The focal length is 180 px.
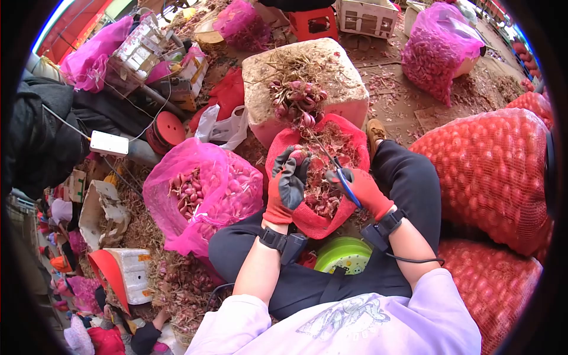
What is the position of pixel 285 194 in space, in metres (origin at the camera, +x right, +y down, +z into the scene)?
(0.007, 0.042, 0.363)

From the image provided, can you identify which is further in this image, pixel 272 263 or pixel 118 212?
pixel 118 212

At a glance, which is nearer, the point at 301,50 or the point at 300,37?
the point at 301,50

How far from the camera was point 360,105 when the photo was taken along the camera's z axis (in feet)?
1.940

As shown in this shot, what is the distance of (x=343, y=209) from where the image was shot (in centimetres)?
52.6

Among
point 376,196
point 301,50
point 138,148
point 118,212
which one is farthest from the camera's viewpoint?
point 118,212

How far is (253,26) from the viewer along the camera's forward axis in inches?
40.99

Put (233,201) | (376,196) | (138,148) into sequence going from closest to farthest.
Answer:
(376,196) < (233,201) < (138,148)

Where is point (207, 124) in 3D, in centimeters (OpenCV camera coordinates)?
(-40.4, -26.8, 90.0)

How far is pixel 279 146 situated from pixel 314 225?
0.875ft

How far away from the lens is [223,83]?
3.629ft

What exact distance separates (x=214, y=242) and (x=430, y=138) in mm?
796

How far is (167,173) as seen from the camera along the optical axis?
51.4 centimetres

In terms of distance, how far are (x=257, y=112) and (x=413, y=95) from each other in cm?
98.5

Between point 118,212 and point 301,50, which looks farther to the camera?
point 118,212

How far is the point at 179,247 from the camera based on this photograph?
421 millimetres

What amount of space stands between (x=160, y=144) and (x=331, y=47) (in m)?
1.056

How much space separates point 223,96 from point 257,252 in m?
0.939

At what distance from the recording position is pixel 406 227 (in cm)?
28.1

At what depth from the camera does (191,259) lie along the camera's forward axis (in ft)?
2.438

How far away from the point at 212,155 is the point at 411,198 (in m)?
0.568

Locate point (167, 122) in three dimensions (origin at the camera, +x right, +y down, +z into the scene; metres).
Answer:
(-0.724, -0.327, 0.948)

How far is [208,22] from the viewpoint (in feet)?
4.344
